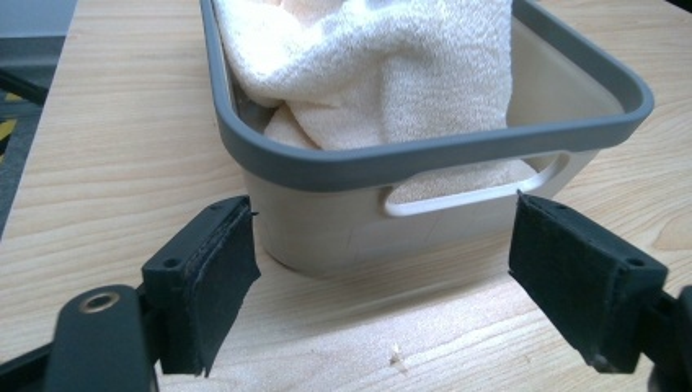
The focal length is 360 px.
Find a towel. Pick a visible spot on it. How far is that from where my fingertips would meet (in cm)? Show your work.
Where the fingertips would meet: pixel (376, 219), depth ~ 11.4 cm
Towel: pixel (377, 72), depth ~ 15.3 cm
Forward = object depth - fingertip depth = 15.3 - 11.4 = 3.9 cm
Right of the fingertips ~ 0.4 cm
Down from the fingertips ~ -6.1 cm
Total distance = sqrt(forward**2 + right**2 + down**2) = sqrt(3.9**2 + 0.4**2 + (-6.1)**2) = 7.3 cm
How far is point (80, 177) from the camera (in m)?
0.205
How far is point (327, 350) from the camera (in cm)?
16.0
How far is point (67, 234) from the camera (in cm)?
18.2
